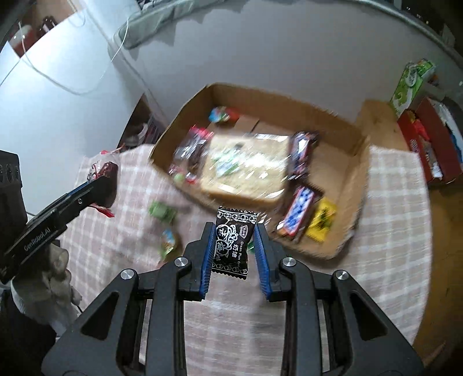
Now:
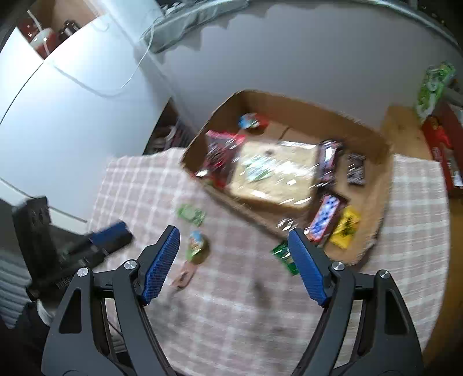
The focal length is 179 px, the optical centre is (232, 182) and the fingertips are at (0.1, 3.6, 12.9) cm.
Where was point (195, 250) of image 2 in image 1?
[168, 249]
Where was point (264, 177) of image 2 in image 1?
[234, 171]
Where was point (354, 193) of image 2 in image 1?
[328, 184]
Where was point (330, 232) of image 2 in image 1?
[306, 225]
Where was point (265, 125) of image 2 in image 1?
[236, 118]
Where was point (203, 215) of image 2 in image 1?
[174, 213]
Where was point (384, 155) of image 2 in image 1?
[359, 146]
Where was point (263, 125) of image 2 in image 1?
[233, 119]
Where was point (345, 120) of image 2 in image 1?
[318, 112]
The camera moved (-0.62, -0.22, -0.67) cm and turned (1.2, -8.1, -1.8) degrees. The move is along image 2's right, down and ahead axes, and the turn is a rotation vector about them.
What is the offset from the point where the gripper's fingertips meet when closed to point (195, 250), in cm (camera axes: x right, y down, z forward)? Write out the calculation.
Match in image 1: (168, 249)
Lens distortion: too large to triangulate
Estimated depth ≈ 22.9 cm
Right of the camera ≈ -5.0 cm
Down from the camera ≈ 9.3 cm
Offset = (right, down, depth) - fingertips = (-5.0, 9.3, 22.9) - (0.1, 3.6, 12.9) = (-5.1, 5.7, 10.0) cm
Between the fingers? no
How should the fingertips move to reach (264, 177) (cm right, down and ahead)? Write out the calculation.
Match in image 1: (234, 171)
Lens distortion: small
With the camera's turn undone = (234, 171) rotated by (-1.2, 8.1, 1.8) degrees = (260, 175)
Shift in x = 260 - 264 = -4 px, too small to triangulate
Estimated depth ≈ 21.5 cm
Right of the camera = (x - centre x) · depth / focal length = (264 - 232) · 21.5 / 179 = 3.8 cm
Down from the camera = (y - centre y) · depth / focal length = (177 - 182) · 21.5 / 179 = -0.6 cm
Offset = (right, down, depth) - fingertips = (3.8, -0.6, 21.5) - (0.1, 3.6, 12.9) = (3.7, -4.2, 8.6) cm
Between the fingers? no
